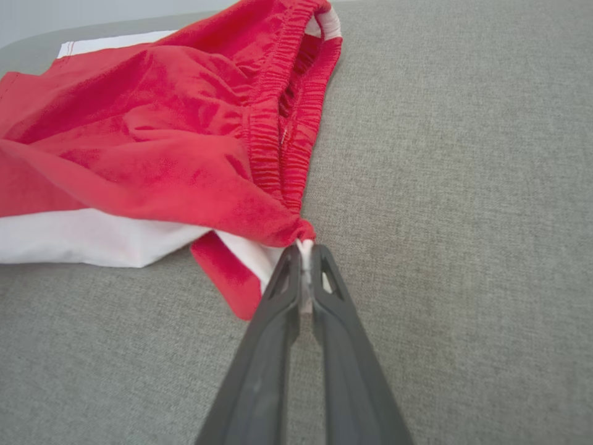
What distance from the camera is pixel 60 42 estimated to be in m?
0.364

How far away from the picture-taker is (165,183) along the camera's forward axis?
123 millimetres

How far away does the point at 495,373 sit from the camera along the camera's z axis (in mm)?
97

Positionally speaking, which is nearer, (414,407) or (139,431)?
(414,407)

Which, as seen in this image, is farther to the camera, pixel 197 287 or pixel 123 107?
pixel 123 107

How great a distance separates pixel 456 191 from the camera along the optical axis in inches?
5.13

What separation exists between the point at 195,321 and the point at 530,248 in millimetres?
138

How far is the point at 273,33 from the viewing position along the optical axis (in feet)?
0.613

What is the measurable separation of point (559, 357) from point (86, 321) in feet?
0.631

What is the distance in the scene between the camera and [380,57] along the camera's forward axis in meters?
0.197

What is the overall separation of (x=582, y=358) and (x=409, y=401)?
6.0 cm

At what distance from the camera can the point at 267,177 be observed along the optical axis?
0.452 feet

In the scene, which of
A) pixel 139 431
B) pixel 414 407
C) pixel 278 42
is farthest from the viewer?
pixel 278 42

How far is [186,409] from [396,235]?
0.352 feet

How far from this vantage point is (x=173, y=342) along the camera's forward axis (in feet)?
0.423

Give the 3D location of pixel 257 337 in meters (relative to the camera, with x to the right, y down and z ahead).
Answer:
(-0.009, 0.026, 0.069)

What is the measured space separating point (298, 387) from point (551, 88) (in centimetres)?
19.5

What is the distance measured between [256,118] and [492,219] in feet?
0.377

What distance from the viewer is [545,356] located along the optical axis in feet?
0.314

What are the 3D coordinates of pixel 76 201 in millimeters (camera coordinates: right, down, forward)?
(-104, -10, 148)

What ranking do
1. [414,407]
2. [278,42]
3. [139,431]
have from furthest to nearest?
[278,42]
[139,431]
[414,407]

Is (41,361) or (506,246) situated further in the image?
(41,361)

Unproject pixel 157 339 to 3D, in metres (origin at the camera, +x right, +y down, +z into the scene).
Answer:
(-0.058, 0.049, 0.131)
